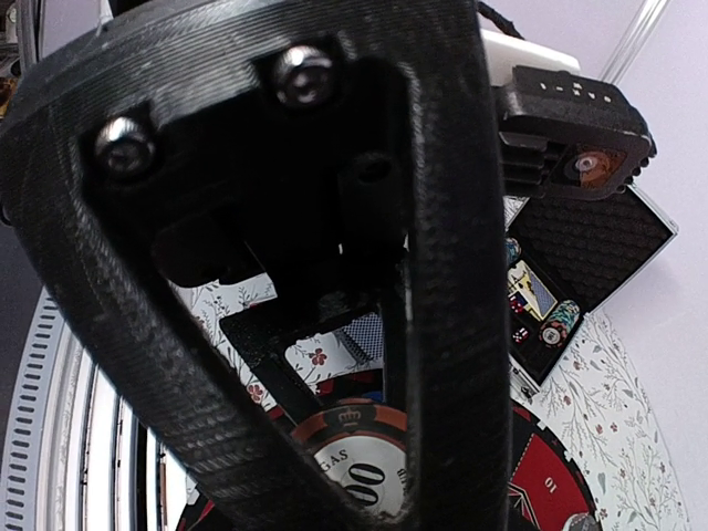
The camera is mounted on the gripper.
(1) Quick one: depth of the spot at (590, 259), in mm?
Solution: approximately 486 millimetres
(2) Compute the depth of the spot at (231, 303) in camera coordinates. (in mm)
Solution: approximately 386 millimetres
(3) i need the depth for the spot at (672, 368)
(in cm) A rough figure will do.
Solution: approximately 47 centimetres
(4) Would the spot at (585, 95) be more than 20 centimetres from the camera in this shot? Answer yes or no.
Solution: no
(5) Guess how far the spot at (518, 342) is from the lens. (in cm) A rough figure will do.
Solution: approximately 47 centimetres
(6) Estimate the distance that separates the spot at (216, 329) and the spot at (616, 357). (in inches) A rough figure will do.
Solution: approximately 25 inches
